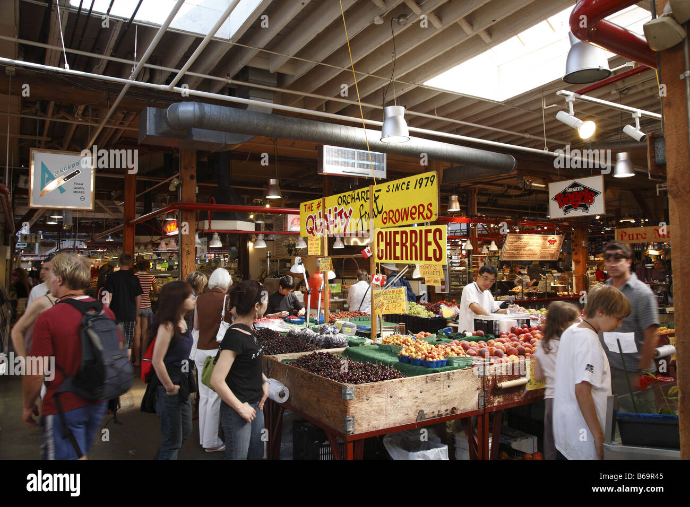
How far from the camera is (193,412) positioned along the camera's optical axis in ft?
20.1

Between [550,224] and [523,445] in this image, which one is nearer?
[523,445]

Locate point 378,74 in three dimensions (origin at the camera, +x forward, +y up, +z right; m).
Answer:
(6.70, 2.66, 0.50)

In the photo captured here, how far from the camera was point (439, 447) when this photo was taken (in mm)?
3693

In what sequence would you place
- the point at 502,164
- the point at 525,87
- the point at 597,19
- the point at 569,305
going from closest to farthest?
1. the point at 597,19
2. the point at 569,305
3. the point at 525,87
4. the point at 502,164

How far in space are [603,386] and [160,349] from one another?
3222 millimetres

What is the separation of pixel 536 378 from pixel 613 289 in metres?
1.26

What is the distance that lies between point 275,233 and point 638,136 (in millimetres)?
7063

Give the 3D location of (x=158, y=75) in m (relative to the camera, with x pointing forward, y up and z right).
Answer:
(6.82, 2.70, -2.82)

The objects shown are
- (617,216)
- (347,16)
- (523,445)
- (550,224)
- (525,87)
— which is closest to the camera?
(523,445)

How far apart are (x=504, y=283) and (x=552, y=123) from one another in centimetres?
771

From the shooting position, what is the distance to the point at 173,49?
20.0 feet

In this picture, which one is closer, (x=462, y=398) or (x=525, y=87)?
(x=462, y=398)

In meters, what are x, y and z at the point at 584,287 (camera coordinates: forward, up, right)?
(13.98, -1.05, 7.44)

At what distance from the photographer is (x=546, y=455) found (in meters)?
3.52

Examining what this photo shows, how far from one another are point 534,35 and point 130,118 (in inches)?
277

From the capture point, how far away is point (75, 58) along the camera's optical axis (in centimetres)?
660

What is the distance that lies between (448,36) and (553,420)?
4695 millimetres

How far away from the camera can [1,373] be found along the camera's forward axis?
5723 mm

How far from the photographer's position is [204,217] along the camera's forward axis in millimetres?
10516

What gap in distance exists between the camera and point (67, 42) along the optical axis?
19.4ft

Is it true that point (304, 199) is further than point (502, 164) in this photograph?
Yes

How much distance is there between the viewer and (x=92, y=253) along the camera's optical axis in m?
29.7
